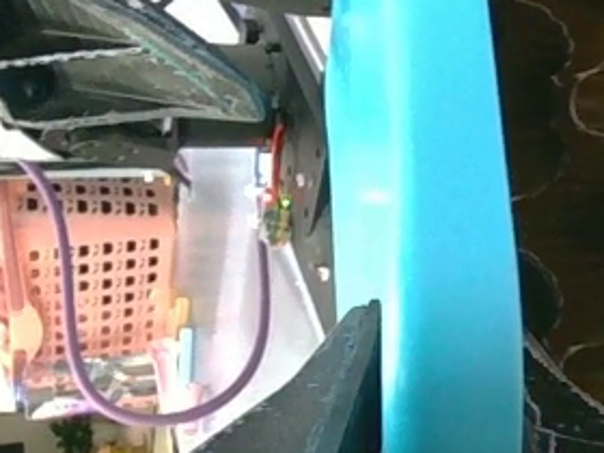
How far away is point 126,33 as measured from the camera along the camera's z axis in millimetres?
263

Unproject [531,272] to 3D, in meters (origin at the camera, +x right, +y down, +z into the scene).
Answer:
(0.062, 0.012, 0.245)

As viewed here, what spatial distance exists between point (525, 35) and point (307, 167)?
0.957ft

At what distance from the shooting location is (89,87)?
289 mm

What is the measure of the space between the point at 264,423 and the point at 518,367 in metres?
0.027

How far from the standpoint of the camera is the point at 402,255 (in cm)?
9.4

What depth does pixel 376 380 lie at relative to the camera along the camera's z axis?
0.389 ft

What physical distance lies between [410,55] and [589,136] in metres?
0.136

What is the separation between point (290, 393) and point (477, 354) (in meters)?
0.024

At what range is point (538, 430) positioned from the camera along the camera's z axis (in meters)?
0.091

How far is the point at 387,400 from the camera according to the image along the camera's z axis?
0.318 ft

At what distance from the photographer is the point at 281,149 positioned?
571 mm

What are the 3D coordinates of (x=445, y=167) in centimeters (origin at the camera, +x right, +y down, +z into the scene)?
(1.5, -0.6, 9.5)

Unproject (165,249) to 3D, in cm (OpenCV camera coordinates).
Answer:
(-13.4, 2.3, 97.8)

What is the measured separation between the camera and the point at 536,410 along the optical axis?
0.096 metres

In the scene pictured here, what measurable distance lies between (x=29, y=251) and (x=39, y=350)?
0.104 meters

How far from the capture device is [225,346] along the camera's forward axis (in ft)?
2.616
